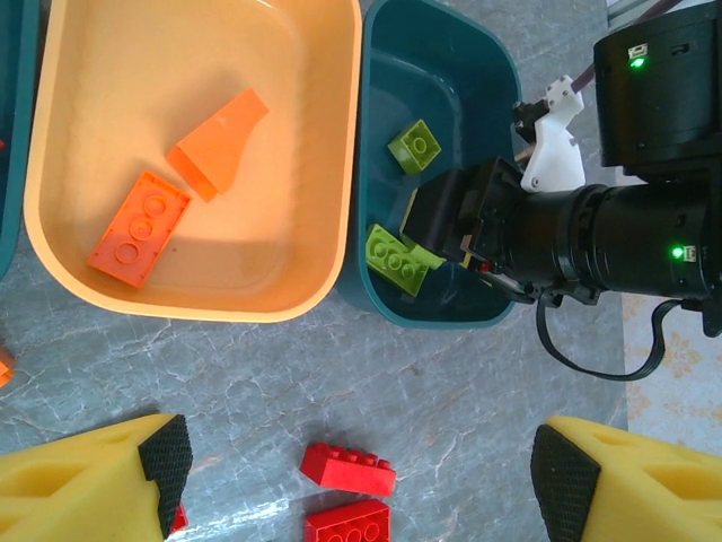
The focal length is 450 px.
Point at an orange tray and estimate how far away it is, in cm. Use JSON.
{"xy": [339, 226], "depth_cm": 27.6}
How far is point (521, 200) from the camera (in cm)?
27.0
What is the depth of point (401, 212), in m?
0.384
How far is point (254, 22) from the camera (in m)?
0.319
